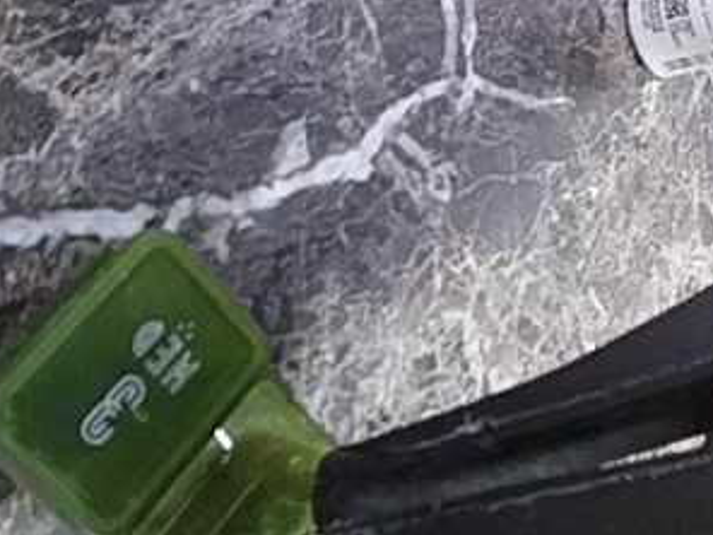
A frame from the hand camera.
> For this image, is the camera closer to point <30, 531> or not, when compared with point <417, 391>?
Yes.
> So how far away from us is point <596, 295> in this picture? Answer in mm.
235
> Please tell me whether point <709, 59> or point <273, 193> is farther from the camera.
point <709, 59>
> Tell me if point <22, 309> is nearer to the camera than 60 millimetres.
No.
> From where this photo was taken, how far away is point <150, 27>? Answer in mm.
147
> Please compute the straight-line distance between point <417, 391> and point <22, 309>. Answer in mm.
92
